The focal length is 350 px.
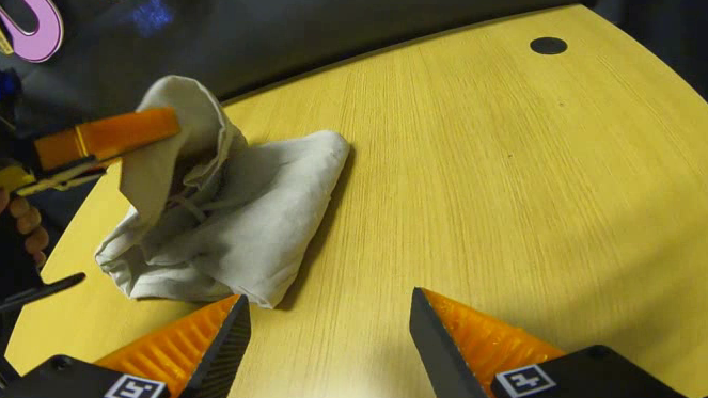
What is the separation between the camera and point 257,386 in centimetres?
25.9

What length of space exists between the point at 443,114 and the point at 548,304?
0.877 feet

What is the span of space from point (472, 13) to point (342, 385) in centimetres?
59.2

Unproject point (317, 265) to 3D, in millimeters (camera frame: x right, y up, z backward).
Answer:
(-33, -72, -319)

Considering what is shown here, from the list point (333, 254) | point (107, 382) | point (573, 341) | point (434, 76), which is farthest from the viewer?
point (434, 76)

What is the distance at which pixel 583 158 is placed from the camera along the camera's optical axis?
26.9 cm

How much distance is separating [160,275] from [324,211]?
22.3 cm

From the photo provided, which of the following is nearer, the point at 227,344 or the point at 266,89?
the point at 227,344

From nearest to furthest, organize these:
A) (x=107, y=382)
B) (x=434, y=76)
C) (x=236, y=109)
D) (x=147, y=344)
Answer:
(x=107, y=382) → (x=147, y=344) → (x=434, y=76) → (x=236, y=109)

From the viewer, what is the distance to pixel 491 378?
0.087 meters

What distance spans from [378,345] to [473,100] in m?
0.317

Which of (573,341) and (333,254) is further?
(333,254)

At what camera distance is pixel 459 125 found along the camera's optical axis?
1.186ft

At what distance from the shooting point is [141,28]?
0.465 metres

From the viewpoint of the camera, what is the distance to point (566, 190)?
26.1 cm

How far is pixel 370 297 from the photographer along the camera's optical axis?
0.913 ft

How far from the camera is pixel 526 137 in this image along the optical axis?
0.313 meters

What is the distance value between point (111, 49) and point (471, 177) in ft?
2.256

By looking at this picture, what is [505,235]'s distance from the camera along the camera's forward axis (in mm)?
262

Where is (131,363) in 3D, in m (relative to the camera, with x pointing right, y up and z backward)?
(-0.071, -0.067, -0.085)

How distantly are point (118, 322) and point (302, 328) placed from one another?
0.945 ft

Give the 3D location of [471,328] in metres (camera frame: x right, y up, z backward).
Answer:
(0.046, -0.058, -0.120)

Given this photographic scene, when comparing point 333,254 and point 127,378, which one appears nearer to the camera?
point 127,378
